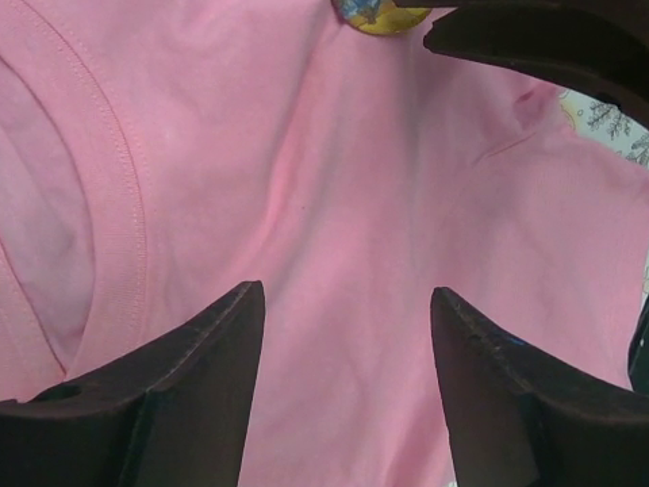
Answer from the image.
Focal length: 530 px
Prompt: I'd like the distance from the camera to the surface at (623, 157).
Response: 0.291m.

Prompt: What's the depth to the surface at (375, 217)?
Response: 0.226m.

Prompt: Of the surface at (587, 111) and the surface at (379, 418), which lies nearer to the camera?
Response: The surface at (379, 418).

Prompt: Range to the surface at (514, 290)?
Response: 0.258m.

Prompt: What is the depth value of the surface at (356, 125)?
Response: 0.220m.

